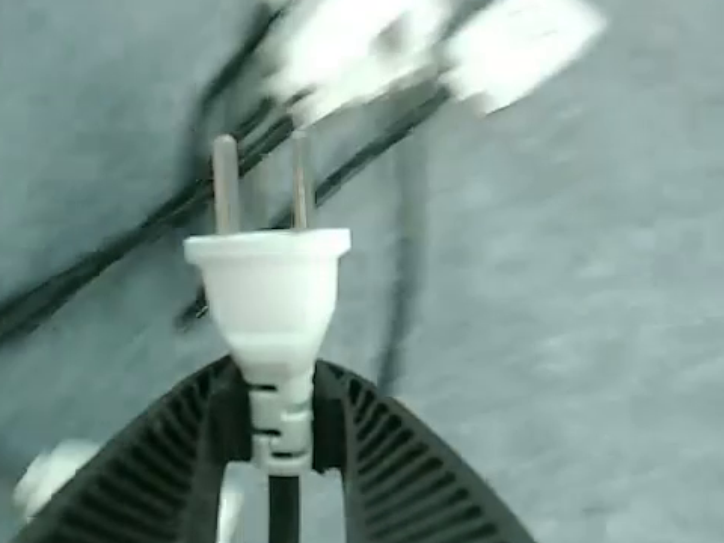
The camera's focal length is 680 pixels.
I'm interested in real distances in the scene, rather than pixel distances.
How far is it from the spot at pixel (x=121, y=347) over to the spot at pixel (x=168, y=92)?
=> It comes to 9.2 cm.
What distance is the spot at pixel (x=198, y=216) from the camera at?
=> Maybe 22.2 cm.
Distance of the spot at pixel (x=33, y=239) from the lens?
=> About 21.8 cm from the camera.
